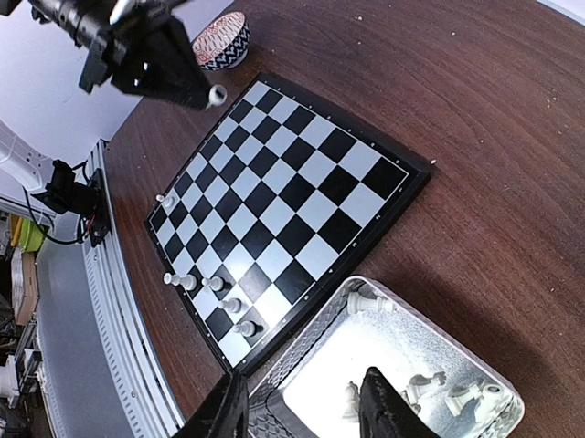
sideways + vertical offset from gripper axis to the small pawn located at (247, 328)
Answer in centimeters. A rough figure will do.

The alignment correction needed for the small pawn located at (247, 328) in the end effector's frame is 5 cm to the left and 13 cm down.

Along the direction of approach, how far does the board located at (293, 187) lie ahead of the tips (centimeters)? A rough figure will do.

The approach-axis offset between the TCP and the board is 24 cm.

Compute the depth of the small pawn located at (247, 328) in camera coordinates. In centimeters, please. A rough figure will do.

The distance from the camera to the small pawn located at (247, 328) is 29 cm.

